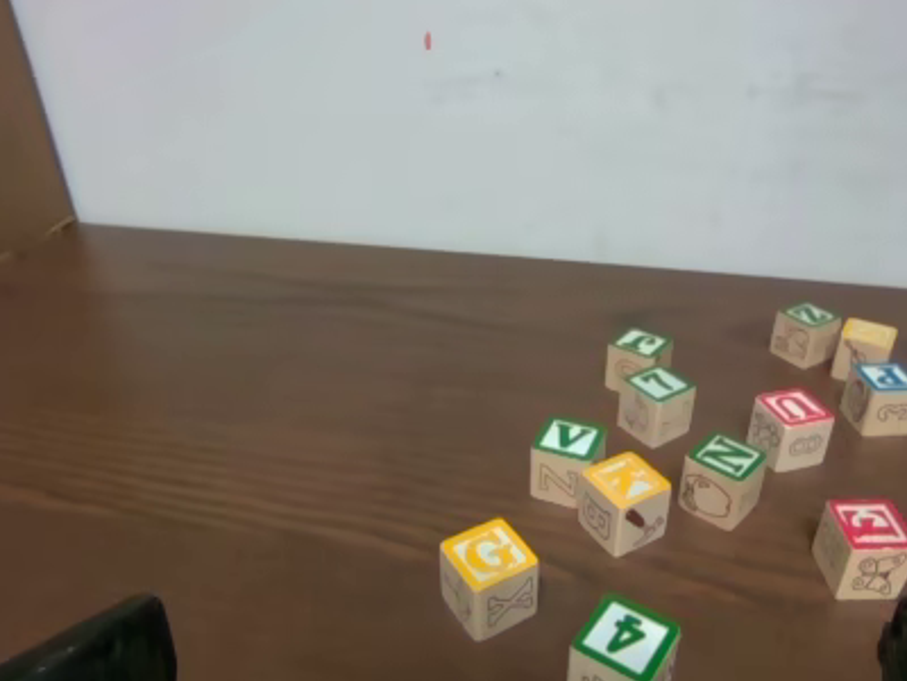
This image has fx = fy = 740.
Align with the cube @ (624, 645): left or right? right
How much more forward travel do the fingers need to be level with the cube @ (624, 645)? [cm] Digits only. 11.9
